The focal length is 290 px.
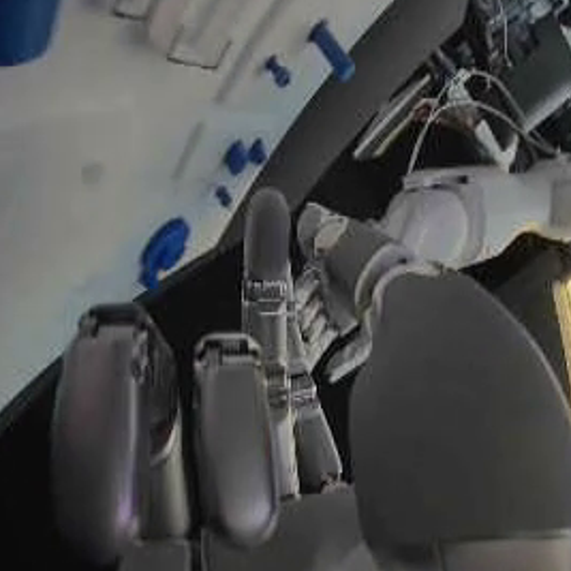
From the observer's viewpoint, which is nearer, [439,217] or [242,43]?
[242,43]

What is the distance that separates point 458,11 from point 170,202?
0.595 m

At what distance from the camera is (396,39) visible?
0.356 metres

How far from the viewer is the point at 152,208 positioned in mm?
246

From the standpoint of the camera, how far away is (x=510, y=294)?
251.6 centimetres

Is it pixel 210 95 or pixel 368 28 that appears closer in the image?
pixel 210 95

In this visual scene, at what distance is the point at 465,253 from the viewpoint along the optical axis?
0.985 ft

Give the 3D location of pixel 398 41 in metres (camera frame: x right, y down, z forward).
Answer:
(0.158, -0.310, 0.367)

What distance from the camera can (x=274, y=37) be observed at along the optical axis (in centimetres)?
18.7

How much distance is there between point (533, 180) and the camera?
319mm

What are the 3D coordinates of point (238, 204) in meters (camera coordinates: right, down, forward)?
(-0.074, -0.100, 0.442)

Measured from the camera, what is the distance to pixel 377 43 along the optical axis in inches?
12.94

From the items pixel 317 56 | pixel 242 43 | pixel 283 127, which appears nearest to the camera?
pixel 242 43

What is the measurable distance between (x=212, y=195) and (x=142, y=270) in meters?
0.104

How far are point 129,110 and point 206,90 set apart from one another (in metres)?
0.060

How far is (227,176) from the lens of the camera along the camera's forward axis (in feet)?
1.048

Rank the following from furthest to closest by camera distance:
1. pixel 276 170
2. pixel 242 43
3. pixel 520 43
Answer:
pixel 520 43 → pixel 276 170 → pixel 242 43

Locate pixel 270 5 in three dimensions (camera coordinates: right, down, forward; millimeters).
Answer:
(-17, -147, 160)

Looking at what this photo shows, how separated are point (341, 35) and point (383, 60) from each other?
0.657 feet

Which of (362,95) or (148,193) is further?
(362,95)

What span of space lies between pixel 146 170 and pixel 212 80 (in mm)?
70

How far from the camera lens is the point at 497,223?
0.990 feet

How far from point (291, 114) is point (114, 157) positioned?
225 mm
